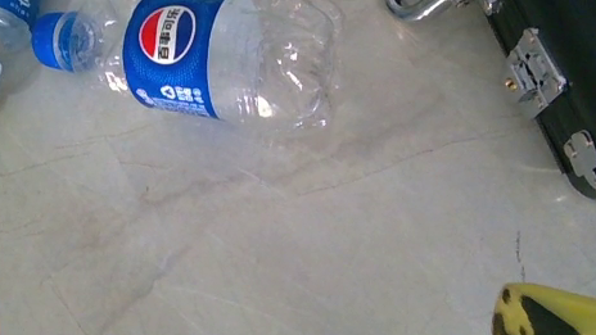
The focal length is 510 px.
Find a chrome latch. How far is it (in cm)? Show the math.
Position in the image: (540, 69)
Edge pixels: (515, 47), (549, 105)
Size in the image = sqrt((549 - 515)^2 + (105 - 47)^2) = 67 px
Physical size ≈ 2.6 cm
Depth = focal length * physical size / size in the image = 510 * 2.6 / 67 = 19.8 cm
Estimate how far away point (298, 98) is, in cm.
19.9
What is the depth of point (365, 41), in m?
0.250
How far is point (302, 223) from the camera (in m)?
0.233
